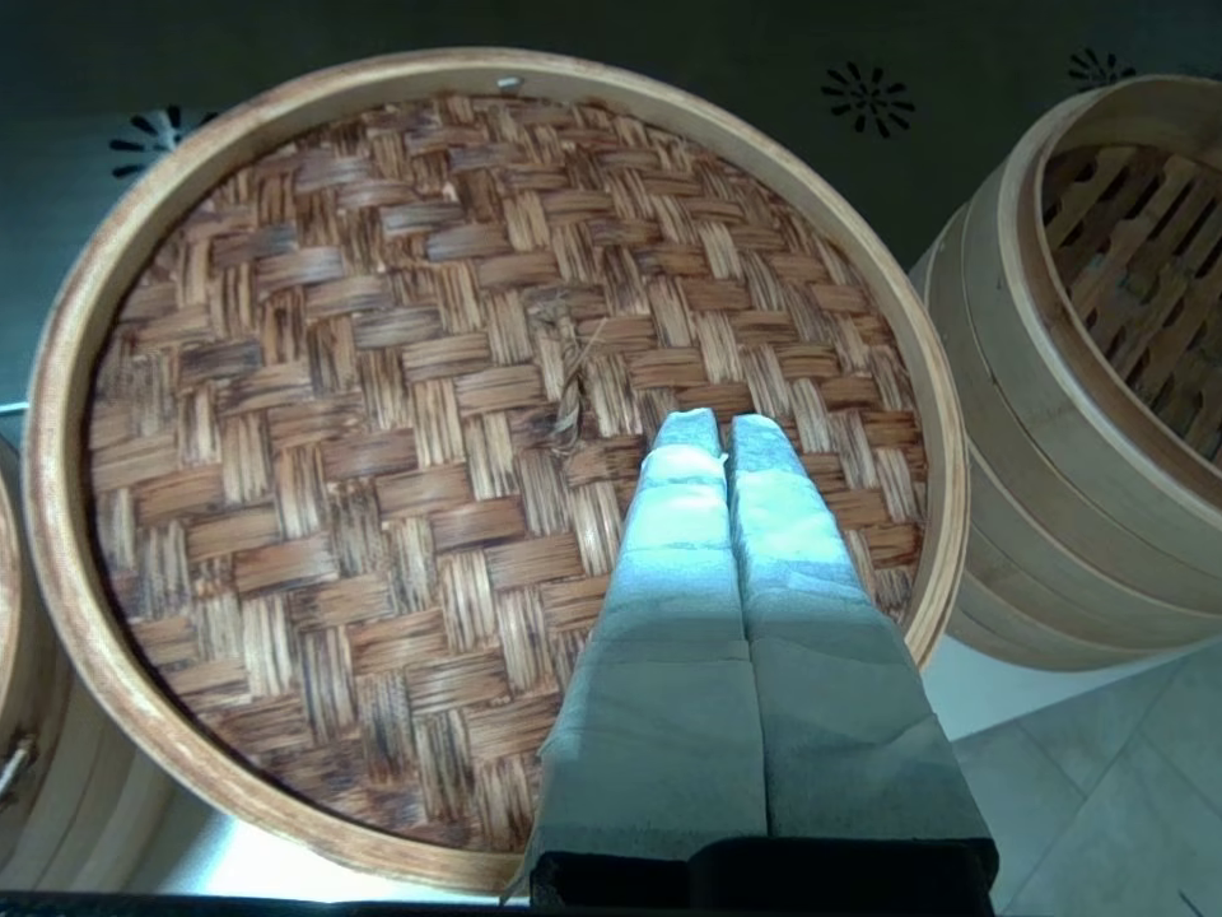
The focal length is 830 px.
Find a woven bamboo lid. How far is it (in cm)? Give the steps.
Position in the image: (495, 432)
Edges: (73, 654), (872, 230)
Apparent size = √((872 − 73)² + (654 − 230)²) = 905 px
Real size ≈ 26.5 cm
Depth = focal length × real size / apparent size = 830 × 26.5 / 905 = 24.3 cm
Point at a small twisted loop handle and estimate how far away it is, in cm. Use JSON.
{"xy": [568, 383], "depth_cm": 23.3}
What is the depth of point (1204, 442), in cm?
37.0
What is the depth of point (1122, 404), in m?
0.323
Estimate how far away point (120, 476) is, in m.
0.218
